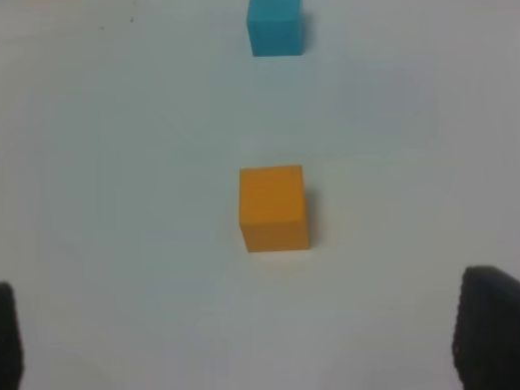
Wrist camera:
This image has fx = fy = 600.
how far left or right do the fingers have to go to be in line with the light blue cube seen at [274, 19]
Tell me briefly.
Around 4.8 centimetres to the right.
How far is the orange cube seen at [272, 206] from the end of the gripper fingers? Answer in a sentence.
I estimate 24.5 centimetres.
How much more must the gripper move forward for its fingers to be level with the light blue cube seen at [274, 19]? Tell me briefly.
Around 36.1 centimetres to go.
